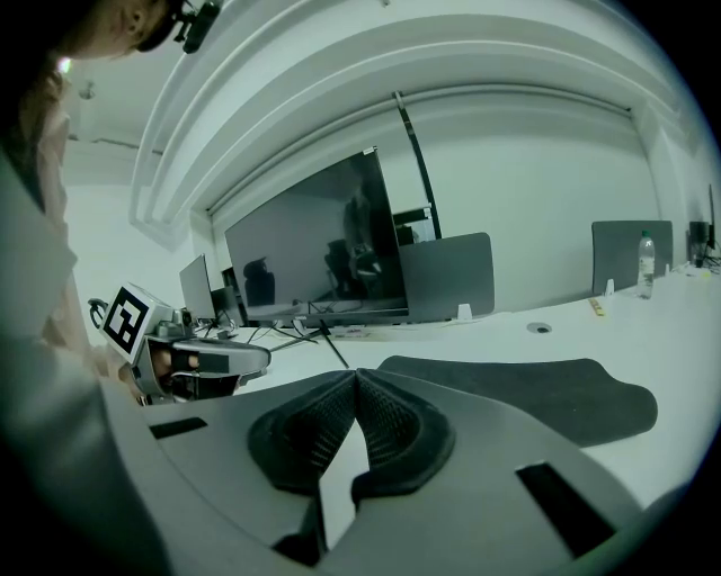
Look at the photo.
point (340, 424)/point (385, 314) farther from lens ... point (385, 314)
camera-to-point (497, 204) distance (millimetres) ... 567
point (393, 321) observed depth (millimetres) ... 542
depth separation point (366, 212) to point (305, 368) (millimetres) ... 62
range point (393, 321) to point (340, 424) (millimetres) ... 479
